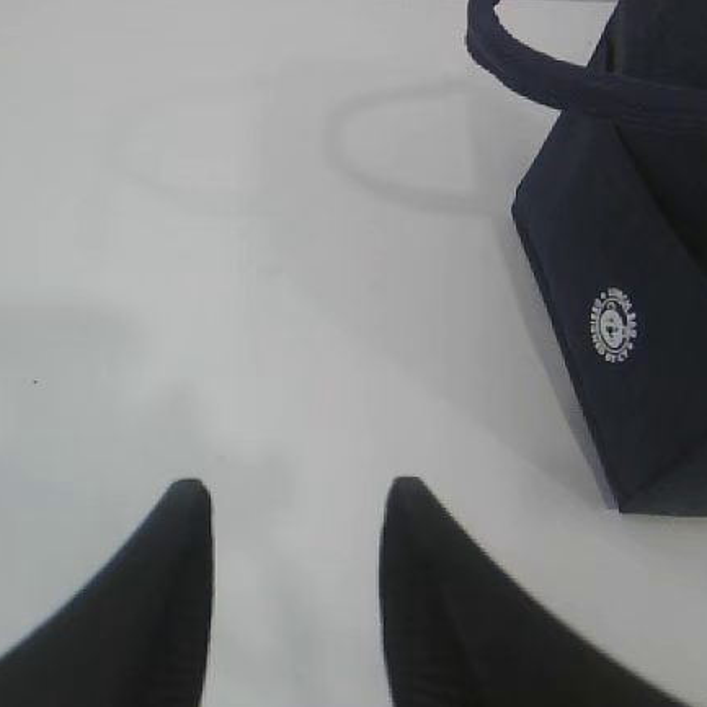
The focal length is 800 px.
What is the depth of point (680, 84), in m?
0.24
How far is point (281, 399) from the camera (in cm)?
31.7
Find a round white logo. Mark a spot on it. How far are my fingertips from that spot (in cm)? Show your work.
Where the fingertips would meet: at (297, 535), depth ≈ 12.0 cm
Round white logo: at (618, 324), depth ≈ 27.7 cm
Ahead = object depth − fingertip depth = 27.7 − 12.0 = 15.7 cm
Right of the fingertips ≈ 11.3 cm
Down from the fingertips ≈ -3.2 cm
Straight-line distance = √(ahead² + right² + down²) = √(15.7² + 11.3² + (-3.2)²) = 19.6 cm
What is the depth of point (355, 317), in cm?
34.4
